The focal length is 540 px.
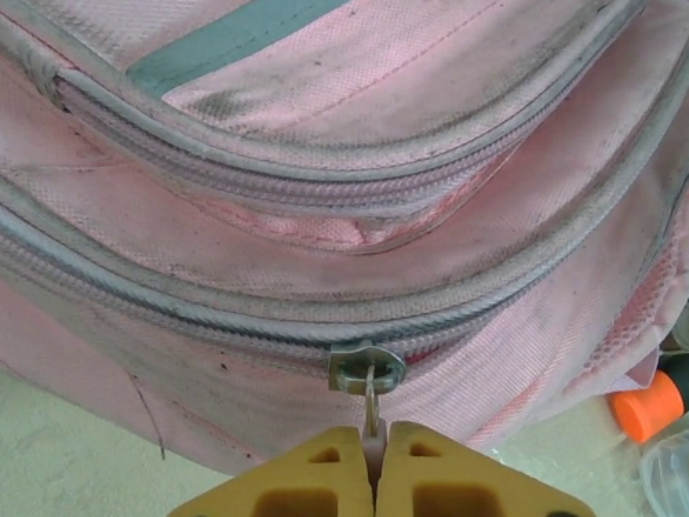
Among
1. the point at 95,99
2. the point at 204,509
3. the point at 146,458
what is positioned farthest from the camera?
the point at 146,458

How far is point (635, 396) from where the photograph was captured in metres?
0.270

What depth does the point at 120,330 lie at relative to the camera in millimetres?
107

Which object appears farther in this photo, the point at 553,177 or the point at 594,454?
the point at 594,454

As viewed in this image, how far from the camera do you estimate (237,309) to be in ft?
0.321

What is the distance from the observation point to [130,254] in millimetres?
102

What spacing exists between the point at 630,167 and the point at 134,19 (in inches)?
4.35

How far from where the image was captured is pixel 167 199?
0.105m

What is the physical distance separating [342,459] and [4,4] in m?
0.092

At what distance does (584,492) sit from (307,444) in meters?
0.233

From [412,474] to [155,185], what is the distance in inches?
2.79

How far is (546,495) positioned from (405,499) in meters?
0.018

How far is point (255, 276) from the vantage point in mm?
103

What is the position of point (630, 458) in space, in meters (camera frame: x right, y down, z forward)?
(0.149, 0.104, 0.272)

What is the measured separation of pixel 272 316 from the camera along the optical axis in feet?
0.314

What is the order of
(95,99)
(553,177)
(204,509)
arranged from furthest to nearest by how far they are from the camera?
(553,177) → (95,99) → (204,509)

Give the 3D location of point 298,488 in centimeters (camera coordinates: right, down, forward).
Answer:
(-0.6, 3.1, 7.2)

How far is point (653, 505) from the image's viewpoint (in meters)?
0.259

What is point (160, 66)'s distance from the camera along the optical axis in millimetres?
96

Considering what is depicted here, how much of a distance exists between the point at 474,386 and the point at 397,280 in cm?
3.8

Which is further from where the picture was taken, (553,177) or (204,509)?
(553,177)

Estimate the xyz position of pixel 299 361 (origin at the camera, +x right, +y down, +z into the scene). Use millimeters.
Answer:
(-8, 19, 100)

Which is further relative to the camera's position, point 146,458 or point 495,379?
point 146,458
